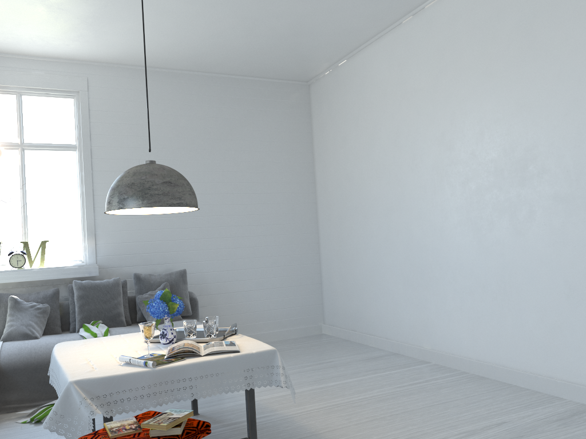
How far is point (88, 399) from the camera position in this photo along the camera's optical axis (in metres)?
2.48

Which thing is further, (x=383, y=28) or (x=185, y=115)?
(x=185, y=115)

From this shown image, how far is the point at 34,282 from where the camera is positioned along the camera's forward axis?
579 centimetres

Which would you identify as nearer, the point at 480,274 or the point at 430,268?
the point at 480,274

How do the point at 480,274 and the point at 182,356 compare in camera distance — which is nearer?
the point at 182,356

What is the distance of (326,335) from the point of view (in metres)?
7.18

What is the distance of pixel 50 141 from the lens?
600cm

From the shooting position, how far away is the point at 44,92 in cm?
596

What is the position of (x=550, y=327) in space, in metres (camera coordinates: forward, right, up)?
(4.03, 2.05, -0.79)

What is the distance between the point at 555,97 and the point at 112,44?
4559 millimetres

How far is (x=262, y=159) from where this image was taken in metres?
7.11

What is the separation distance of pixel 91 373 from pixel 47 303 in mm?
3187

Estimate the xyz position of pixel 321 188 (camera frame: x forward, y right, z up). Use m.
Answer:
(7.26, 0.41, 0.57)

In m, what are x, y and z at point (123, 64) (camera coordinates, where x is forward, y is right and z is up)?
(6.33, -2.11, 2.05)

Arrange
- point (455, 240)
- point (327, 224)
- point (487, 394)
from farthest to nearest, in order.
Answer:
point (327, 224) → point (455, 240) → point (487, 394)

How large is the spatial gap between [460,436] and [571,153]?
2.22 meters

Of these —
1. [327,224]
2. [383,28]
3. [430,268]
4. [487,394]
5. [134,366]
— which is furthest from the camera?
[327,224]

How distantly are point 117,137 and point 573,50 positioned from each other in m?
4.94

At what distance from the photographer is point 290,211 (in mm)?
7250

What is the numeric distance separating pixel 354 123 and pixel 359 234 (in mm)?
1409

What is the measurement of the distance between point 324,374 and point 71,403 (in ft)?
9.79

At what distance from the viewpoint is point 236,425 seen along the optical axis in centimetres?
376

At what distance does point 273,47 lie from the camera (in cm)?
605
